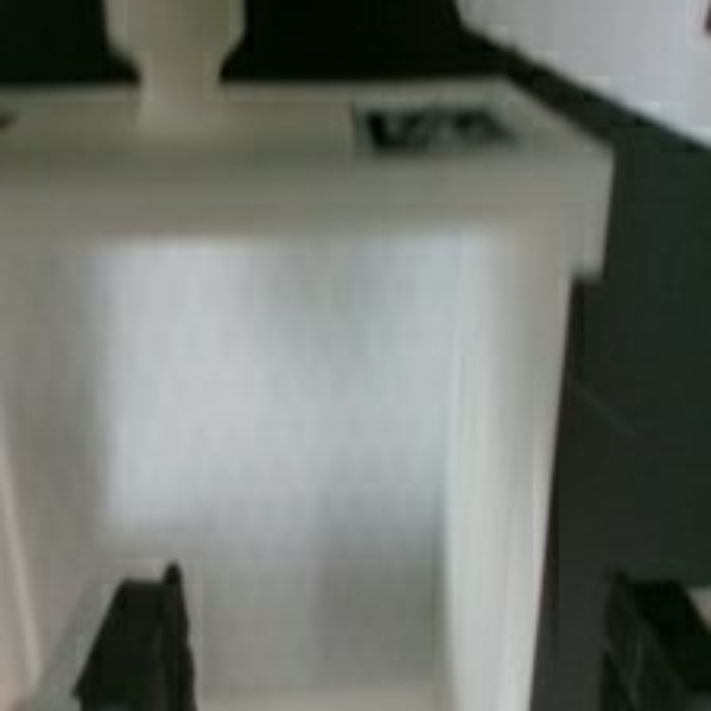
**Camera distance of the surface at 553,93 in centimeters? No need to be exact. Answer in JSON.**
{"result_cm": 11}

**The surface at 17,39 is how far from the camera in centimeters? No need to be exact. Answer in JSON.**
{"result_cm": 10}

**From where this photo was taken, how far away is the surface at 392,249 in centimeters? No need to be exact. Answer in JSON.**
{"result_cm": 11}

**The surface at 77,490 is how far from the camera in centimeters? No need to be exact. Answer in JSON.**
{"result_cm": 12}

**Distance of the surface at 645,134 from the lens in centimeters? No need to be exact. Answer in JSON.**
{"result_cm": 11}

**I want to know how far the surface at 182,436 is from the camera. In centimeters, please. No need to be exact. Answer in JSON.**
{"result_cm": 11}

